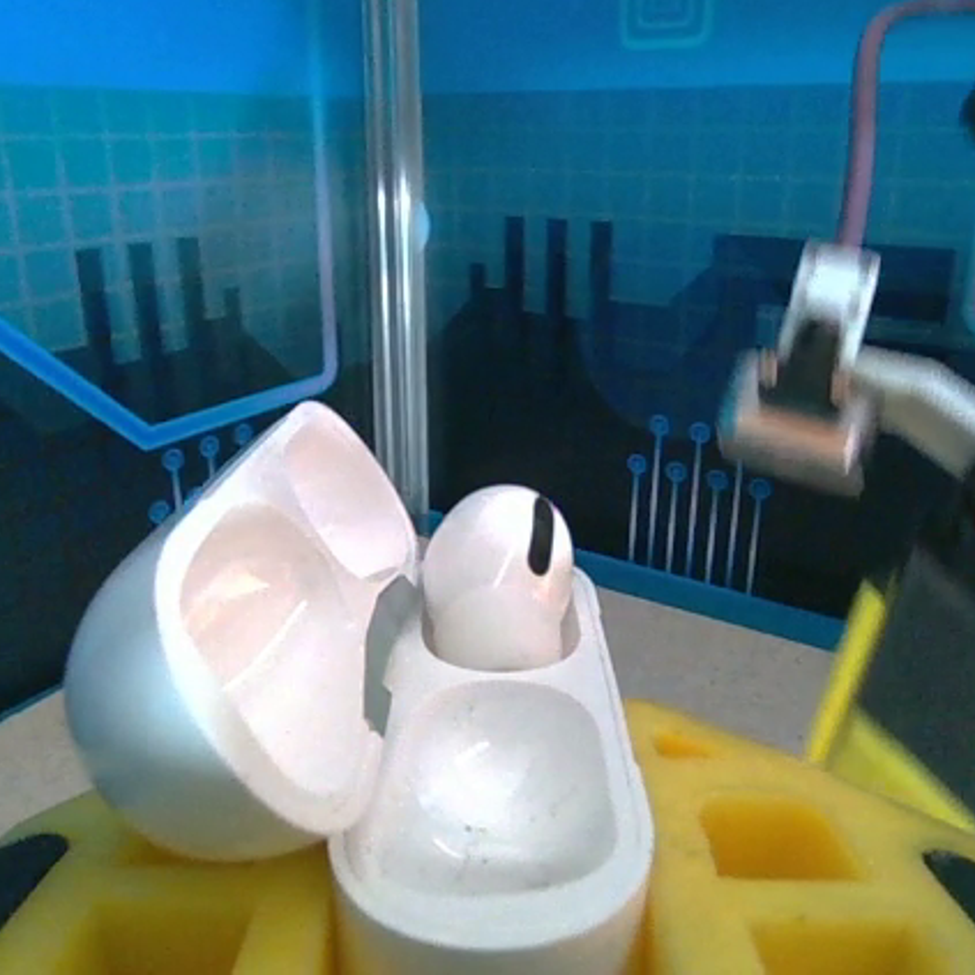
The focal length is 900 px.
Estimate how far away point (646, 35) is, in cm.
69.6
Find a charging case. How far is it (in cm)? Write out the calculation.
Position in the image: (487, 826)
Edge pixels: (132, 553), (644, 890)
Span in pixels = sqrt((644 - 132)^2 + (890 - 553)^2) = 613 px
Actual span: about 3.7 cm
Depth = focal length * actual span / span in pixels = 900 * 3.7 / 613 = 5.4 cm
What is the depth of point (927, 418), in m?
0.227
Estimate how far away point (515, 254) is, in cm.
81.3
